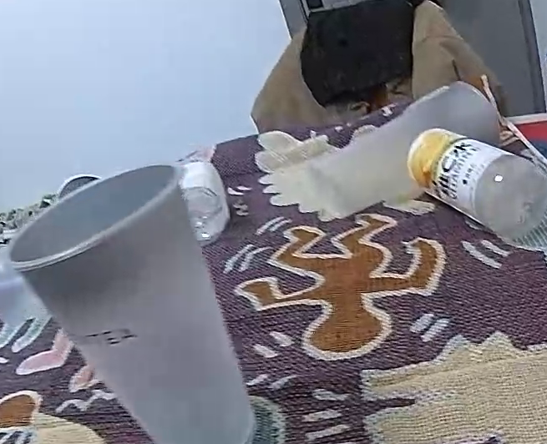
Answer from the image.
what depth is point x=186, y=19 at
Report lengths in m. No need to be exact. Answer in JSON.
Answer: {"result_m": 1.81}
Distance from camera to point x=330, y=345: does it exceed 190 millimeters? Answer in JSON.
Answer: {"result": true}
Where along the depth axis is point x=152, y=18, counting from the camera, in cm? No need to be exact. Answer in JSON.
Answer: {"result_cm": 182}
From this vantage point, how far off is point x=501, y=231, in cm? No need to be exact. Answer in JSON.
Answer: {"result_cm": 37}
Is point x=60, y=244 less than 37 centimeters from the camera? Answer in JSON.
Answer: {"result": true}
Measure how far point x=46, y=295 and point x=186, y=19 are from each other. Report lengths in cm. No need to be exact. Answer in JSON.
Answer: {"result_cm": 182}
